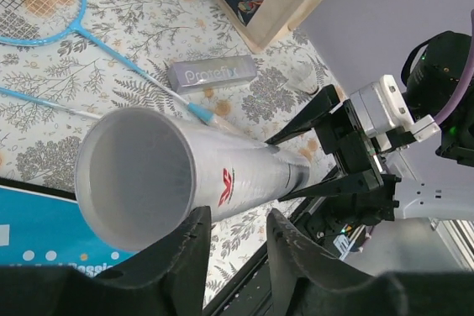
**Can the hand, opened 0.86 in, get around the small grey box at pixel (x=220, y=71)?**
no

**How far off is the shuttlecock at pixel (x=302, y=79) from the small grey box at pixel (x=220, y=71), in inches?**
approximately 9.6 in

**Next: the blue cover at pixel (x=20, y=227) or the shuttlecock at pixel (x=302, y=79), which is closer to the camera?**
the blue cover

